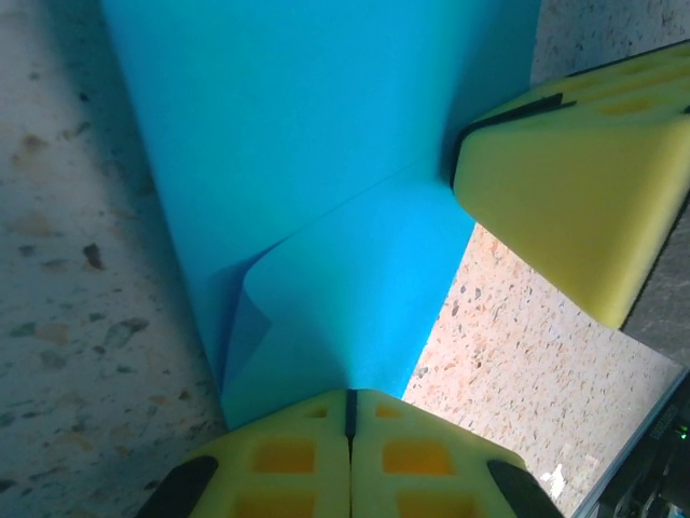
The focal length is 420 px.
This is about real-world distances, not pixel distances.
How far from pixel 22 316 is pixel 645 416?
385 millimetres

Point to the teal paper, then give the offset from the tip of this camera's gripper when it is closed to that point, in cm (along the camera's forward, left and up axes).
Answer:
[313,163], offset (-2.4, 0.6, 5.0)

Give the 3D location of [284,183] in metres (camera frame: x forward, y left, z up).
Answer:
(0.066, 0.010, 0.012)

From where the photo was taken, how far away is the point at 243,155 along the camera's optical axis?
6.1cm

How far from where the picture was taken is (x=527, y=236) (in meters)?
0.077

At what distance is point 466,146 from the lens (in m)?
0.084

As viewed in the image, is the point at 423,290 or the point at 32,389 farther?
the point at 423,290

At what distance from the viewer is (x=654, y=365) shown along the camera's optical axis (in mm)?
283

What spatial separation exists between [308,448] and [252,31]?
63mm

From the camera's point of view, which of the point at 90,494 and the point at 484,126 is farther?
the point at 484,126

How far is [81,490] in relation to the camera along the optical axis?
6.2 centimetres

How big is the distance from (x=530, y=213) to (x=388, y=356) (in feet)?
0.142

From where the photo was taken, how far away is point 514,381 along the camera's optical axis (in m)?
0.149

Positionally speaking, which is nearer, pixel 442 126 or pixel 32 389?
pixel 32 389

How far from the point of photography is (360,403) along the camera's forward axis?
0.267ft

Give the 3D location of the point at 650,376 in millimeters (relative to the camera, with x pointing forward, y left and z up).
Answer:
(285, -210, -81)

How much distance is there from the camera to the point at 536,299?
0.142 meters
